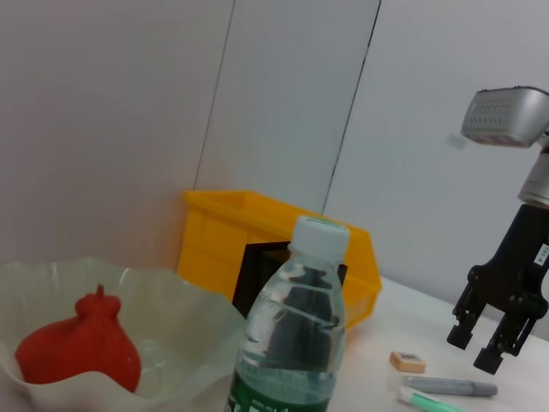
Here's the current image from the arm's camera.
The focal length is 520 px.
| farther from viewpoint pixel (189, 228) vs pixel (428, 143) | Pixel (428, 143) |
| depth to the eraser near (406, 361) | 55.9 centimetres |
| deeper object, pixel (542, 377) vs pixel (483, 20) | Pixel (483, 20) |
